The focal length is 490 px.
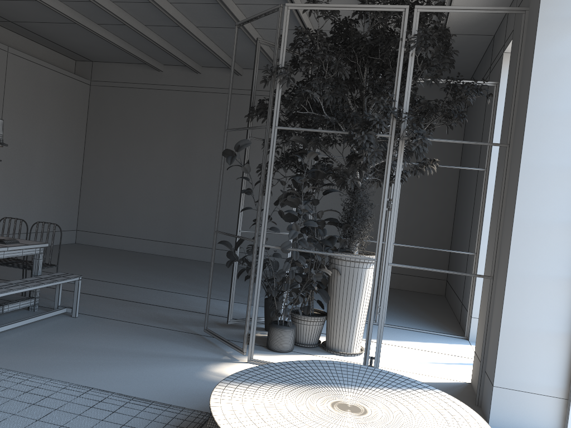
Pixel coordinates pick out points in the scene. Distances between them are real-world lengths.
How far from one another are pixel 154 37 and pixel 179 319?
5431mm

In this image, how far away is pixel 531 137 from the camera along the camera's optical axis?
12.4 feet

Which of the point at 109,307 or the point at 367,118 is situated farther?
the point at 109,307

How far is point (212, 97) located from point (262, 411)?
9.10 meters

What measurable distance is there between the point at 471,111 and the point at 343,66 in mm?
4827

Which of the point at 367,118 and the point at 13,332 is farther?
the point at 13,332

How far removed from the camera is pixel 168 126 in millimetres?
11238

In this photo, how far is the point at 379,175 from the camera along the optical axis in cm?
576

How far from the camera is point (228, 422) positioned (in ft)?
8.71

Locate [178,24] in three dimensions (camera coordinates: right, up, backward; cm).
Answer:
(-171, 303, -790)

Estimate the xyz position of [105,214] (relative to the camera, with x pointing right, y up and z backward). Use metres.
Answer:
(-4.22, -0.01, -11.61)

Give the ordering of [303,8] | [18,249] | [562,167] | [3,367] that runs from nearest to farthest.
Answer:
[562,167] → [3,367] → [303,8] → [18,249]

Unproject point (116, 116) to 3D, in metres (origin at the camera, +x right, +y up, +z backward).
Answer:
(-3.93, 2.28, -11.53)

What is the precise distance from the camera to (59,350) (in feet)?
14.8

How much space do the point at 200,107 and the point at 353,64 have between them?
6.56m

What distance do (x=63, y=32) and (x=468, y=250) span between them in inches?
330

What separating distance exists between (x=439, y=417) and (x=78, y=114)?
1072 centimetres

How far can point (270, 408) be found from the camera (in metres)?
2.88

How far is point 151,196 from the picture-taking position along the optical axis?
37.2 ft

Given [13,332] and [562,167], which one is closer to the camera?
[562,167]

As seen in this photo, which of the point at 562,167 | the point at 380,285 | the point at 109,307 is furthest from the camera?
the point at 380,285

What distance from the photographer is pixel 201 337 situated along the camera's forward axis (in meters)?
5.35

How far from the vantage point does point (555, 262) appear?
376 centimetres
